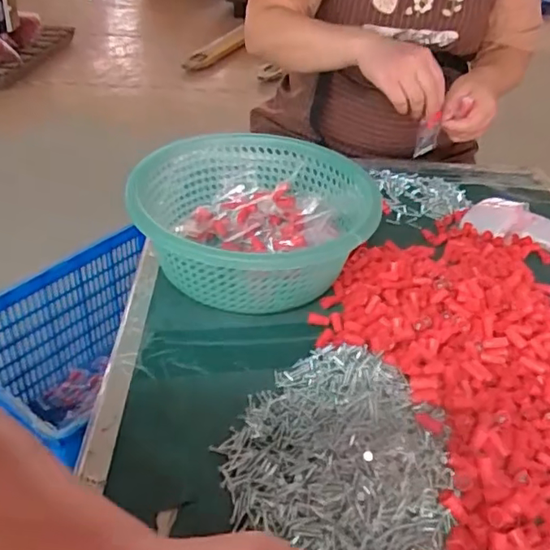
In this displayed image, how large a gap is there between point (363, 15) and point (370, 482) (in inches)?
31.11

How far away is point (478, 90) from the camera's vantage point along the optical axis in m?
0.79

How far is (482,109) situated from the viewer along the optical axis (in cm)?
77.9

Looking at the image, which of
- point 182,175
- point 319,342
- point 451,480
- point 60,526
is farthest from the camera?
point 182,175

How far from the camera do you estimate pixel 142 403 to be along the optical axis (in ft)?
1.64

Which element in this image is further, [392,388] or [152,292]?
[152,292]

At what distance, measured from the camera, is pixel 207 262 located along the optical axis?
0.53 metres

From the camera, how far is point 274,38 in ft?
2.78

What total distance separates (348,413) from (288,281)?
136 mm

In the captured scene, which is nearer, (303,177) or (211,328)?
(211,328)

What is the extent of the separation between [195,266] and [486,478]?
11.94 inches

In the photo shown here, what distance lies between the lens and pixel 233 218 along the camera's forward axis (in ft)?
2.28

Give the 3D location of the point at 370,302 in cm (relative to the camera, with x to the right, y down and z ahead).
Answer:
(10.0, 2.8, 59.0)

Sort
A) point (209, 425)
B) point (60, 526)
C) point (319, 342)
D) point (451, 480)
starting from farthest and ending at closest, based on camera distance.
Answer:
point (319, 342) → point (209, 425) → point (451, 480) → point (60, 526)

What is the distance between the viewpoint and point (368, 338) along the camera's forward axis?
551mm

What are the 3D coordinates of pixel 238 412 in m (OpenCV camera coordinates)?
(-0.033, 0.119, 0.500)

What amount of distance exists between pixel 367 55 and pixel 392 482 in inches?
22.42

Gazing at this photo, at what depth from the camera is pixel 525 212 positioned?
767 mm

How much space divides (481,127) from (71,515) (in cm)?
71.0

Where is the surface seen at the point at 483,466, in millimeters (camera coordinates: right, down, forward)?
(155, 141, 437)

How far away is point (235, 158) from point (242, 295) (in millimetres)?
245

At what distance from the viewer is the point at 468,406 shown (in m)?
0.48

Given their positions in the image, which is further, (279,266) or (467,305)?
(467,305)
